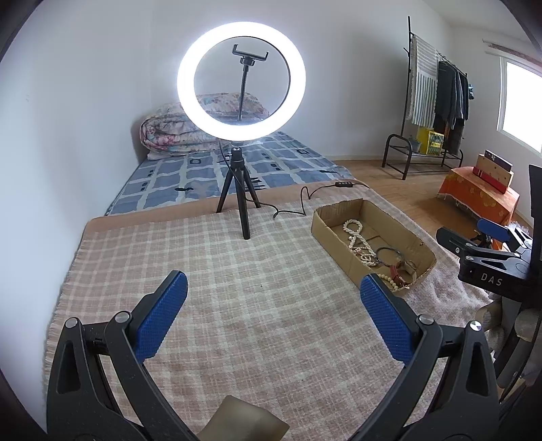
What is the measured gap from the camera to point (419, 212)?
1203mm

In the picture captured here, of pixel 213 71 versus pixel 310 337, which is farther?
pixel 213 71

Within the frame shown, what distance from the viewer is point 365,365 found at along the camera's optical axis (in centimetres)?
22.5

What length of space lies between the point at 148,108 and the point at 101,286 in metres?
1.35

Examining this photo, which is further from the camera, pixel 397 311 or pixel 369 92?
pixel 369 92

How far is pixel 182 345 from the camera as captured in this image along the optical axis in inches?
9.82

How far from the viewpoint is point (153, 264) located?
15.11 inches

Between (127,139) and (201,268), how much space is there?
89.2 cm

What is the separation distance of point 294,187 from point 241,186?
27.0 cm

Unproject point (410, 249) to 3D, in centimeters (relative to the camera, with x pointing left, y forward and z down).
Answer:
(-31.1, 39.1, 7.9)

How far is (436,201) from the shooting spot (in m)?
1.36

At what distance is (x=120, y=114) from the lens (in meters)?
0.71

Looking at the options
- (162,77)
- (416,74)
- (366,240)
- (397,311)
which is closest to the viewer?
(397,311)

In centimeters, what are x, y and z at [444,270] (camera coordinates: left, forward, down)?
(-41.3, 35.9, 13.6)

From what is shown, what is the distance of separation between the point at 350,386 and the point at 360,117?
2.15 m

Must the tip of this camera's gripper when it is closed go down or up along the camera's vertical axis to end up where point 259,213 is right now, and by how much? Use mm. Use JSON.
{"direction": "up", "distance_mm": 36}

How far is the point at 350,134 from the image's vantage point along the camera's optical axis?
187.8 cm

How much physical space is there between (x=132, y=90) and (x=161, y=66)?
0.48 metres

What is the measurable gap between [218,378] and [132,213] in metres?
0.53

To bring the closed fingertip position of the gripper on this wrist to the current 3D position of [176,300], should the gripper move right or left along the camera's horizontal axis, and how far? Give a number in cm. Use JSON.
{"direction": "left", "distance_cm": 4.4}

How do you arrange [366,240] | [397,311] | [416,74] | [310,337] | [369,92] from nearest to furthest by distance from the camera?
[397,311], [310,337], [366,240], [416,74], [369,92]

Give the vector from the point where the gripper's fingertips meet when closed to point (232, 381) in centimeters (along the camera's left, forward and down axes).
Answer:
(5.3, 8.1, 19.1)

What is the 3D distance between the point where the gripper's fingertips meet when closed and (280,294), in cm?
24.0

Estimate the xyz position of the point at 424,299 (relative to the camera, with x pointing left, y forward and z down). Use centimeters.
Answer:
(-30.4, 30.8, 16.9)

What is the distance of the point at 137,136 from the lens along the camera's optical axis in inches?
38.24

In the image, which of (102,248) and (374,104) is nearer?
(102,248)

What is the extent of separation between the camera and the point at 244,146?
1181 millimetres
